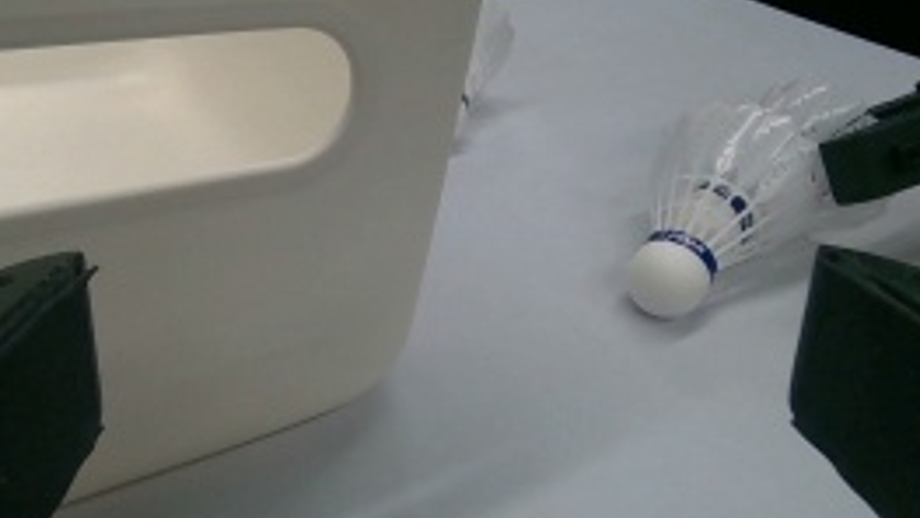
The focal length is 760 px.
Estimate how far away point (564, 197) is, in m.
0.32
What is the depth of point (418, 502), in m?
0.18
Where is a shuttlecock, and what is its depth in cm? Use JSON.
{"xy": [743, 194], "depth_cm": 26.1}
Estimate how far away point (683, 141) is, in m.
0.28
